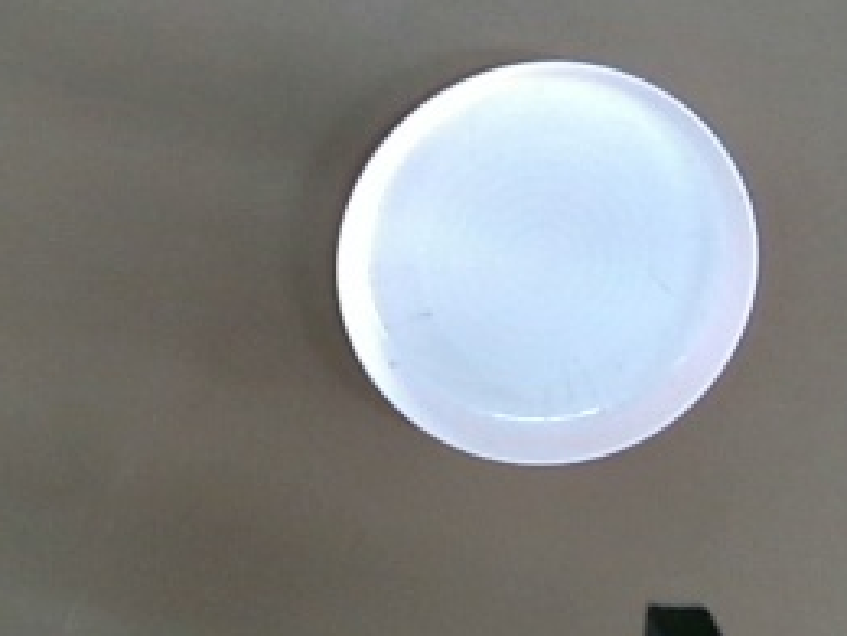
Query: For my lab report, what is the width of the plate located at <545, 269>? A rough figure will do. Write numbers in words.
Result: nineteen centimetres
